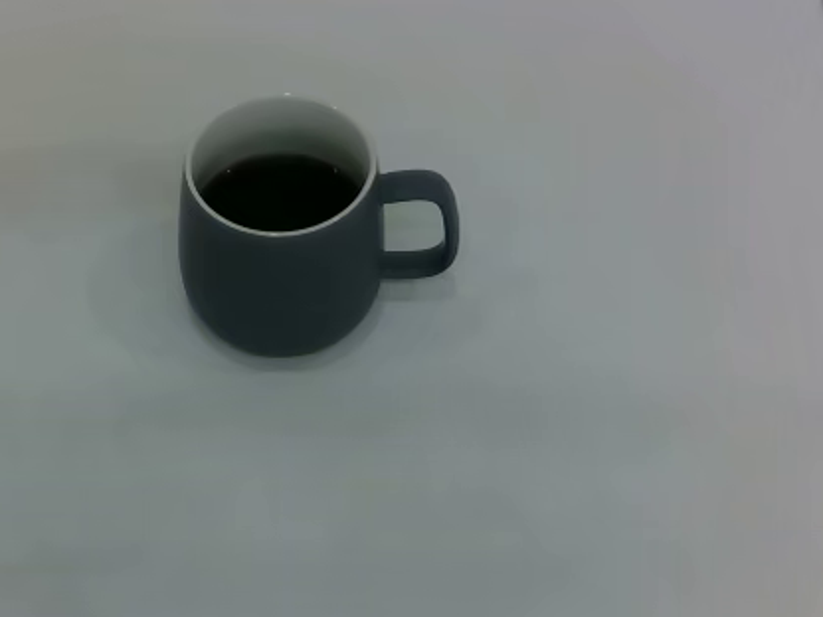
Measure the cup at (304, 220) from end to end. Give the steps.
Physical size ~ 10.9 cm
Opposite edges: (232, 110), (365, 313)
Apparent size = sqrt((365 - 232)**2 + (313 - 110)**2) = 243 px
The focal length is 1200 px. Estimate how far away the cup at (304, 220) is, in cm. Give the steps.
Distance from the camera = focal length * physical size / apparent size = 1200 * 10.9 / 243 = 53.8 cm
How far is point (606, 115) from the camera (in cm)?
63.6
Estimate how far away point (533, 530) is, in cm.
51.7
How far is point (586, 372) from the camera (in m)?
0.56
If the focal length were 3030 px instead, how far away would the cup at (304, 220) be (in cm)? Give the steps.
Distance from the camera = focal length * physical size / apparent size = 3030 * 10.9 / 243 = 135.9 cm
